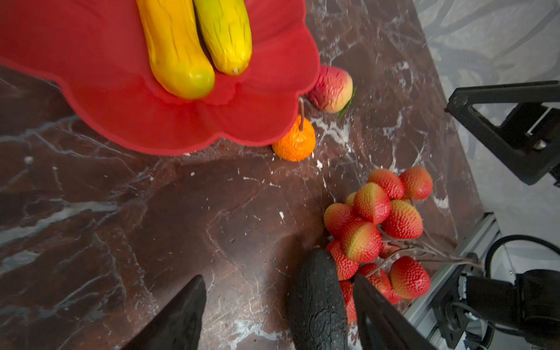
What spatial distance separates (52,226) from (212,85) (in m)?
0.14

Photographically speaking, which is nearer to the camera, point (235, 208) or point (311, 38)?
point (235, 208)

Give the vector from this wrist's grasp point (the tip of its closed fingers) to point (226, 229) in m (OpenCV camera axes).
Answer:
(-0.048, -0.003, 0.088)

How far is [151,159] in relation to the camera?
162 millimetres

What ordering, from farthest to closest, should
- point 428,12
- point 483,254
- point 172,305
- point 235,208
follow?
1. point 428,12
2. point 483,254
3. point 235,208
4. point 172,305

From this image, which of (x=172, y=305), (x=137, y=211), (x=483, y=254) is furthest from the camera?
(x=483, y=254)

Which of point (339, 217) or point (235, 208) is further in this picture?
point (339, 217)

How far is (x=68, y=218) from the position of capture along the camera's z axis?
132 millimetres

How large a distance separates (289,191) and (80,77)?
0.607ft

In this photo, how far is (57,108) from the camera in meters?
0.14

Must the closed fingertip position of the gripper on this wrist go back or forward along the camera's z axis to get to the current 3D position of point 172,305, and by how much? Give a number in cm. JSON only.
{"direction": "back", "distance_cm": 2.1}

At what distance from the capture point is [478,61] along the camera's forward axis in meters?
0.51

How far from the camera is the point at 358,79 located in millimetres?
338

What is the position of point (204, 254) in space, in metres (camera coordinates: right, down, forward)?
(-0.064, 0.064, 0.168)

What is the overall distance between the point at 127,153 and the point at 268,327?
0.19 m

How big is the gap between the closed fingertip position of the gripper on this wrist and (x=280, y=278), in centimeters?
11.5

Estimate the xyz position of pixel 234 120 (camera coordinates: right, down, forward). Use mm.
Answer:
(-40, -46, 177)

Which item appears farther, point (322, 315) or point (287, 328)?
point (287, 328)

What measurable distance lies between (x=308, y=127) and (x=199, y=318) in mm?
172

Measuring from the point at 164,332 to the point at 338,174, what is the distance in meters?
0.24

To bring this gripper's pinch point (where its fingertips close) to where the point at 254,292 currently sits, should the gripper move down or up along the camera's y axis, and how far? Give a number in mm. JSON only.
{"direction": "down", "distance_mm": 52}

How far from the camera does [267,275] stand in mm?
192

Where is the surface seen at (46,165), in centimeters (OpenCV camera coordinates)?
(-15.6, -0.6, 13.1)

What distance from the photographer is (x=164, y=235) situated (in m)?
0.16

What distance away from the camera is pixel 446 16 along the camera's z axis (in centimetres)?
54.5

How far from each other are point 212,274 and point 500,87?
10.61 inches

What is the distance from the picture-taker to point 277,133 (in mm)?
166
